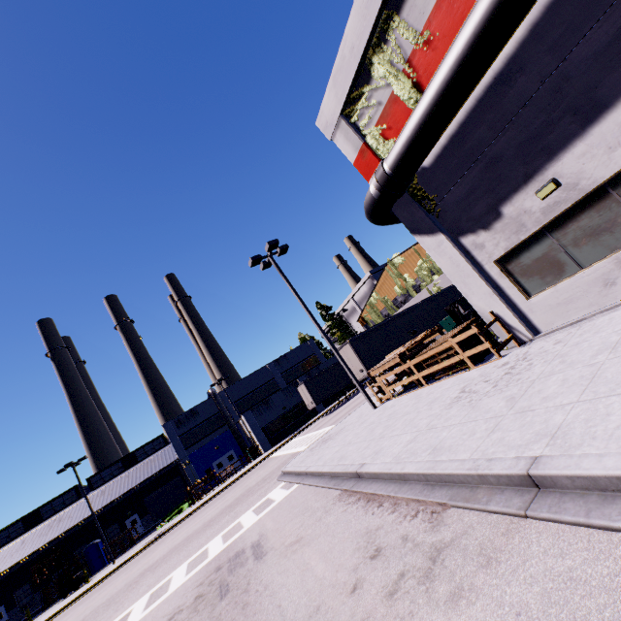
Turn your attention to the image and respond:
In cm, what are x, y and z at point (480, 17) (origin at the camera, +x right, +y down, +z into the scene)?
(347, -597, 634)

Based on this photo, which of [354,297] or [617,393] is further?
[354,297]

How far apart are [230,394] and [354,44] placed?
42336mm

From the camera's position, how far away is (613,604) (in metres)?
2.29

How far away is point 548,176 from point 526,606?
8564mm

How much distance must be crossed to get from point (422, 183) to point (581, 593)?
1019cm

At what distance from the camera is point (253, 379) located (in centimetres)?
4641

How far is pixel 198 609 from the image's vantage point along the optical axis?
7113 mm

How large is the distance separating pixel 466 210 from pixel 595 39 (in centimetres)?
414

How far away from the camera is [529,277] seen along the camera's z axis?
8.98m

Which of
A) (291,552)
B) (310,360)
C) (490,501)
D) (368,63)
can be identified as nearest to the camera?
(490,501)

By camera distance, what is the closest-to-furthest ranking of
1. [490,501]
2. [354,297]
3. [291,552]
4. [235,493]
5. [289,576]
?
1. [490,501]
2. [289,576]
3. [291,552]
4. [235,493]
5. [354,297]

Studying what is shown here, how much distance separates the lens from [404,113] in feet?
31.9

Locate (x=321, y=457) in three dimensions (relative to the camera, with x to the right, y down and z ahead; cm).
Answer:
(45, 595, 1257)

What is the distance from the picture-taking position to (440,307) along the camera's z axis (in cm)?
2594

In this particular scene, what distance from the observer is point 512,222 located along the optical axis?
8602mm

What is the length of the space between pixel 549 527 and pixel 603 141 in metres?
7.71

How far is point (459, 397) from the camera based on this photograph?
825 centimetres

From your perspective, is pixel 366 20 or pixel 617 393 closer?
pixel 617 393

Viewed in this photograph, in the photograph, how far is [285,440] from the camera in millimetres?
33438

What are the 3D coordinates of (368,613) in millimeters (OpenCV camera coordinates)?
(694, 3647, 3734)

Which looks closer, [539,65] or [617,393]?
[617,393]

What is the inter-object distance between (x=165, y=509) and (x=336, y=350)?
4267 cm
